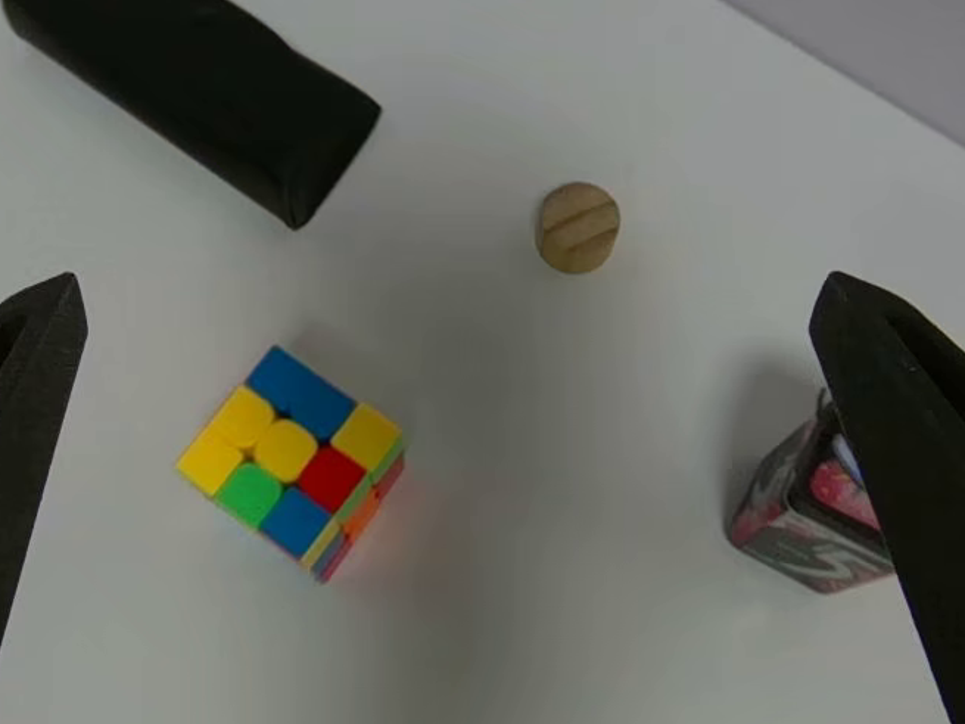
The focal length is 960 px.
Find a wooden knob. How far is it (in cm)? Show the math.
Location: (581, 208)
Opposite edges: (572, 271), (584, 184)
Size in pixels = √((584 - 572)² + (271 - 184)²) = 88 px
Actual size ≈ 3.7 cm
Depth = focal length × actual size / size in pixels = 960 × 3.7 / 88 = 40.4 cm
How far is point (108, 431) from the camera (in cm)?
39.5
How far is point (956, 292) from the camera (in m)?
0.393
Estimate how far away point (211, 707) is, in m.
0.350
